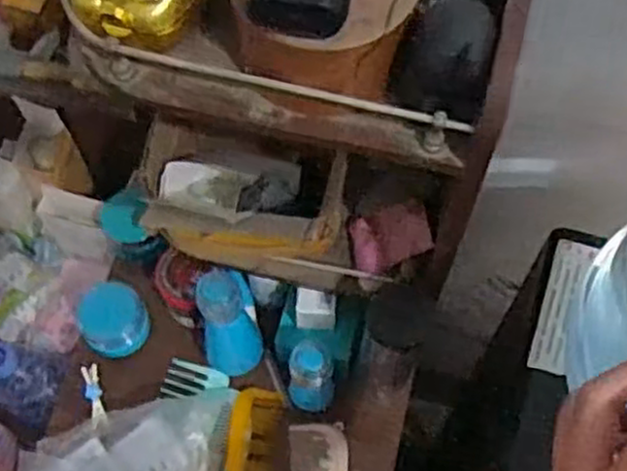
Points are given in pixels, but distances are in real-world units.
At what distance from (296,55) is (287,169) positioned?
0.199m

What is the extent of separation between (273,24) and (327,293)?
0.308 metres

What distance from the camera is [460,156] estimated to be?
1.450ft

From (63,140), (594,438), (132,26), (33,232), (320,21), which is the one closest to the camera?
(594,438)

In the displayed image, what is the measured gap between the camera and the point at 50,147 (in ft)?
2.716

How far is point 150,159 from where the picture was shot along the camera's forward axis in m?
0.577

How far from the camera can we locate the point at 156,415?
702mm

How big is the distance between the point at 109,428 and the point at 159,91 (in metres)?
0.372

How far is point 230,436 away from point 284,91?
0.372m

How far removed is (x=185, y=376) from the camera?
75.0cm

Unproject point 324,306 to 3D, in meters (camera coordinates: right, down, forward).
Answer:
(0.009, 0.062, 0.664)

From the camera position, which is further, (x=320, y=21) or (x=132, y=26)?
(x=132, y=26)

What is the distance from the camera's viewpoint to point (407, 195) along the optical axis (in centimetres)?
64.0

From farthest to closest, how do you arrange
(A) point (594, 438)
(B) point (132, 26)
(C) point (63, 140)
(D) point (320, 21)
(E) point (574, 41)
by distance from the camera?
(C) point (63, 140), (E) point (574, 41), (B) point (132, 26), (D) point (320, 21), (A) point (594, 438)

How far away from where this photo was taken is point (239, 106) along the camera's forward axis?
0.463 m

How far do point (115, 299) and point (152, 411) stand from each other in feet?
0.370

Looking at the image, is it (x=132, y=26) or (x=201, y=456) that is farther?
(x=201, y=456)

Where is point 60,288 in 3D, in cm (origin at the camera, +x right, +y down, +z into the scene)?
(-28.9, 6.1, 86.7)

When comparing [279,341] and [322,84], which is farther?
[279,341]

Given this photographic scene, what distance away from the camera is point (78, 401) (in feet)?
2.372

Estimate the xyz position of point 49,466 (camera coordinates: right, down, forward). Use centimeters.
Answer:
(-24.0, 21.0, 68.2)

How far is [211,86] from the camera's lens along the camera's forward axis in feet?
1.521

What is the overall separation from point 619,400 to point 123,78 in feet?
1.070
